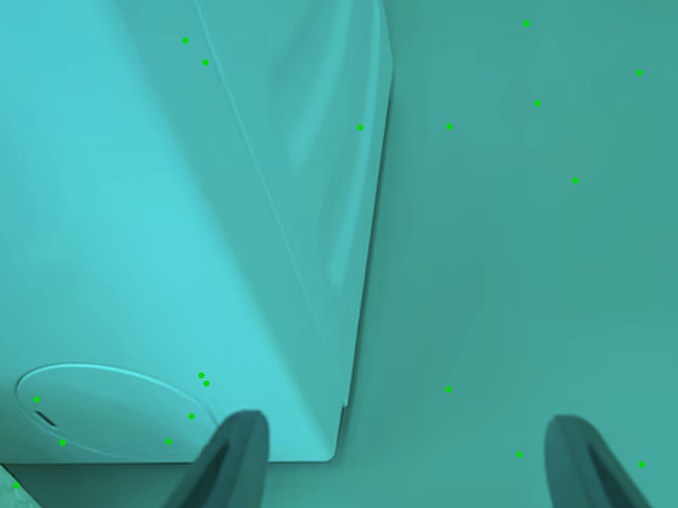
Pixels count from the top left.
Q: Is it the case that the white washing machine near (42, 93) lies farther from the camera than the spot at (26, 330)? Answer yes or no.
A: no
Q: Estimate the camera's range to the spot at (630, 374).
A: Maybe 40.1 centimeters.
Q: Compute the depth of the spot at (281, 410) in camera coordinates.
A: Somewhere near 34.7 centimeters.
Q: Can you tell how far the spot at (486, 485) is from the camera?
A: Approximately 37.6 centimeters.
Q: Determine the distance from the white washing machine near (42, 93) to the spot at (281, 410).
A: ~18.7 centimeters
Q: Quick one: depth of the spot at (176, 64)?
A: I'd estimate 23.4 centimeters.
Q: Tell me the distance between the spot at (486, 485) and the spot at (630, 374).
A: They're about 11.0 centimeters apart.
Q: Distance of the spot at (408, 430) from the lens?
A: Approximately 41.1 centimeters.
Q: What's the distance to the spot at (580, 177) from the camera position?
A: Close to 52.8 centimeters.
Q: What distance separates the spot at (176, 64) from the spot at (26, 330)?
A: 15.5 centimeters or so.
